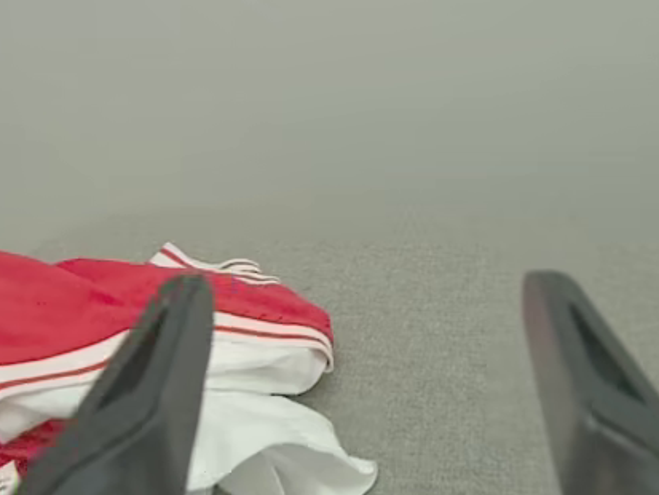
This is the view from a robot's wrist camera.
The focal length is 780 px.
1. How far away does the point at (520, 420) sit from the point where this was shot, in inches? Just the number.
11.9
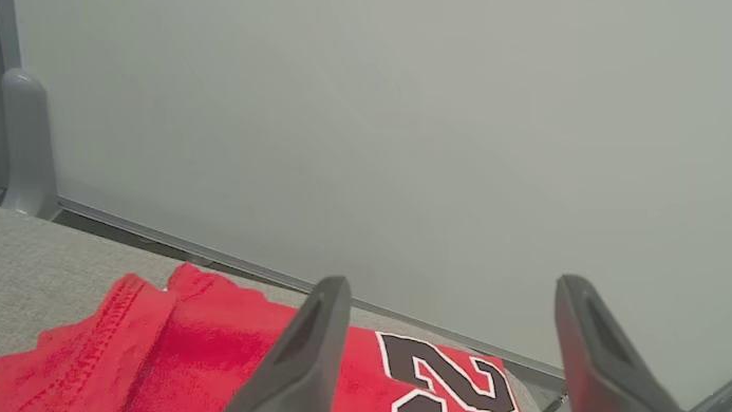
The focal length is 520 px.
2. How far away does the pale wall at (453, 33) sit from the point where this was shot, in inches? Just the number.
18.3
